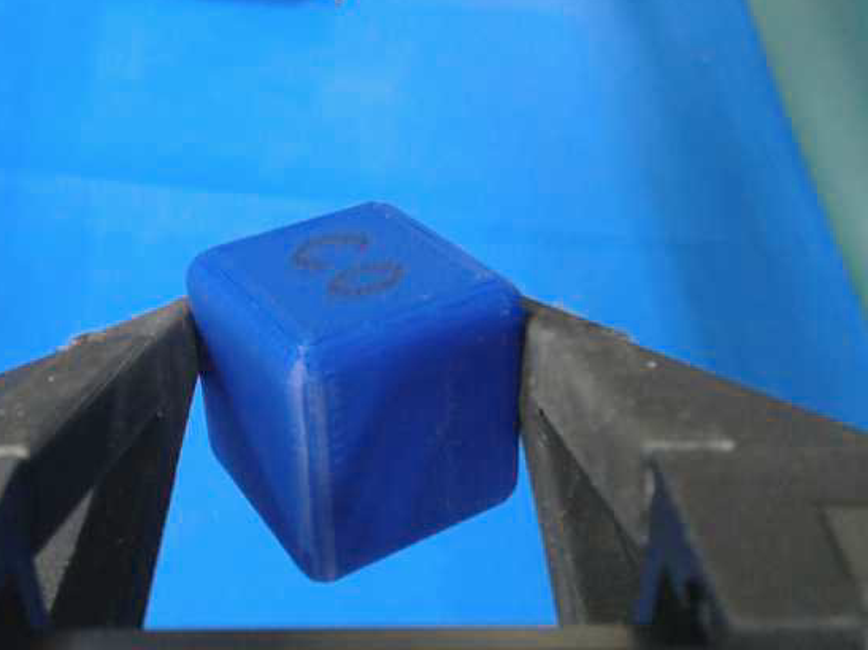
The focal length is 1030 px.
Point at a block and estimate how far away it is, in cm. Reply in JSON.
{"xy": [353, 379], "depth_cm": 13.9}
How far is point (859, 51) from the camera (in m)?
0.617
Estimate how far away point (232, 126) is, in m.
0.592
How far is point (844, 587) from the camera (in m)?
0.078
